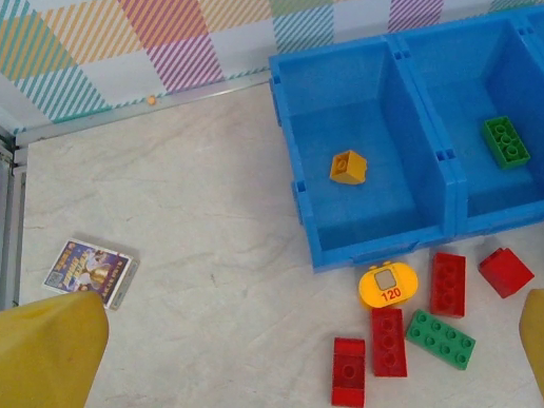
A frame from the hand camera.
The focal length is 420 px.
If a curtain were drawn across the photo starting from the right edge, would the blue tray @ (389, 244) be hidden before the centre is?
Answer: Yes.
Is the gripper's horizontal pixel coordinate larger or smaller than the orange lego @ (347, 168)'s, when x is measured from the right edge of the camera image?
Answer: Larger.
